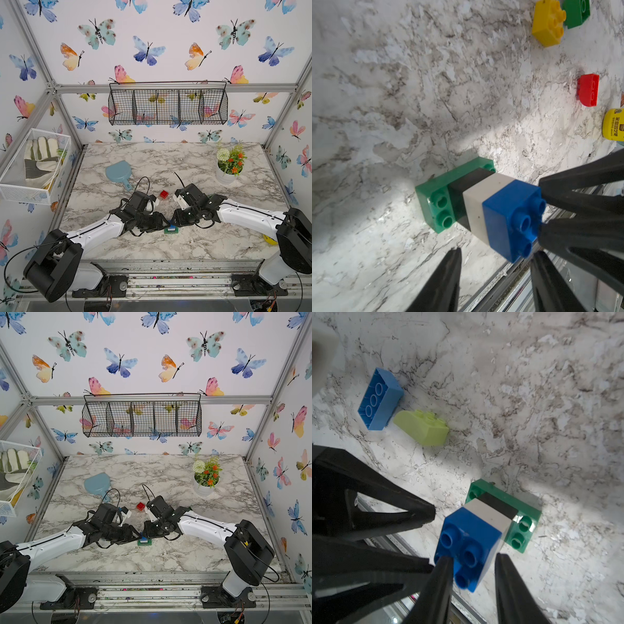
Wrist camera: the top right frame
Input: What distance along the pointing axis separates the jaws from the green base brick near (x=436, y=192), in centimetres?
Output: 3.5cm.
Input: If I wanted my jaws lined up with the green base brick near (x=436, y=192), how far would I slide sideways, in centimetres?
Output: Left: 4.0cm.
